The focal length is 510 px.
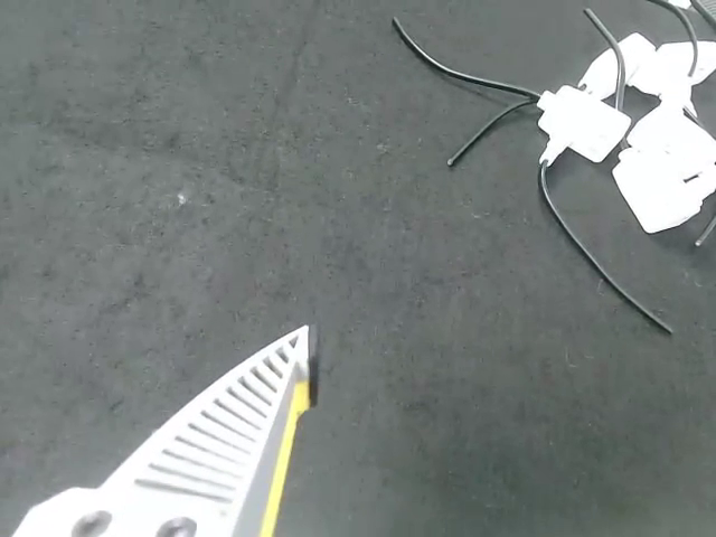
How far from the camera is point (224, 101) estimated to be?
1.082 feet

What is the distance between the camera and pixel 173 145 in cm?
30.9

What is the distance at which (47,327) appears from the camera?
25.1 centimetres

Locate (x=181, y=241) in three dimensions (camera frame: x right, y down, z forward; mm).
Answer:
(-91, -12, 281)

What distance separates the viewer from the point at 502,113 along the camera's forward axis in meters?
0.357

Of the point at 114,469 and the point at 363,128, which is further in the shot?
the point at 363,128

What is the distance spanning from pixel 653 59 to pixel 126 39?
36.4cm

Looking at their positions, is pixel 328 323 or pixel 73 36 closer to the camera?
pixel 328 323

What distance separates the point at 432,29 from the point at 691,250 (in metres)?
0.237

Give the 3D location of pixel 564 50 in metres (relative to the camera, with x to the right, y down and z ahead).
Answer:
(0.169, -0.163, 0.395)

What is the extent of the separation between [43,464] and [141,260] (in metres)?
0.106

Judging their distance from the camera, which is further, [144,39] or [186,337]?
[144,39]

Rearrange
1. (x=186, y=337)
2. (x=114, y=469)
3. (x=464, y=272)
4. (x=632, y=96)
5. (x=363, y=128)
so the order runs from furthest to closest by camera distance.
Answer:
1. (x=632, y=96)
2. (x=363, y=128)
3. (x=464, y=272)
4. (x=186, y=337)
5. (x=114, y=469)

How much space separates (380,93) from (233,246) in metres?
0.154

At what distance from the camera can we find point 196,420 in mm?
95

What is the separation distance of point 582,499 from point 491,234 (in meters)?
0.148

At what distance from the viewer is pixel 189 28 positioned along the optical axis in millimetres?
355

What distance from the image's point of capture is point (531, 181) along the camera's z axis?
332 millimetres

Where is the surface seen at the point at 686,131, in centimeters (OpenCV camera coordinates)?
(21.8, -8.4, 32.7)

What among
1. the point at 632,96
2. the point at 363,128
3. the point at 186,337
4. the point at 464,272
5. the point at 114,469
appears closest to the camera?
the point at 114,469

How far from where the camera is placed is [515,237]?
0.311 metres

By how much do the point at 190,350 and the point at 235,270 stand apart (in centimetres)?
4.9

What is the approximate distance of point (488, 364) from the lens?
0.272 m
